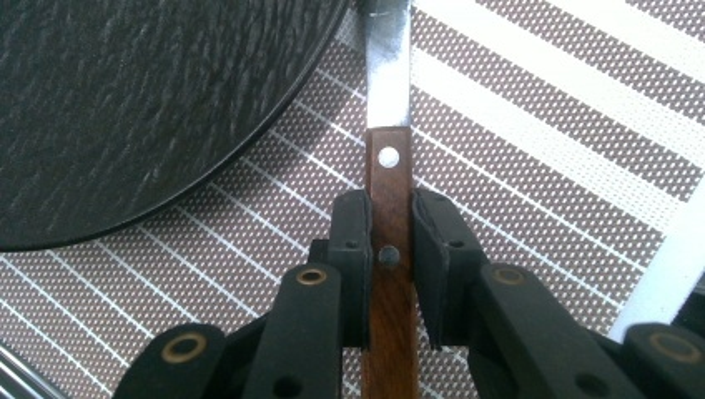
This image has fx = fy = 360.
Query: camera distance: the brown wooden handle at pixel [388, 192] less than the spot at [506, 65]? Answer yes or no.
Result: Yes.
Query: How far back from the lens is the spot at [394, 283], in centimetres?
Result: The camera is 8.9 cm from the spot at [394, 283].
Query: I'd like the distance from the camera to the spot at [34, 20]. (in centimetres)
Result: I'd estimate 12.2 cm.
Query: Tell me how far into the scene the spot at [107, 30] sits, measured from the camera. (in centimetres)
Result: Maybe 11.9 cm.
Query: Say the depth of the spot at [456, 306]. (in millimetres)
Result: That's 75 mm.
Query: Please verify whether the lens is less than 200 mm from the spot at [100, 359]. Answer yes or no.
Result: Yes.
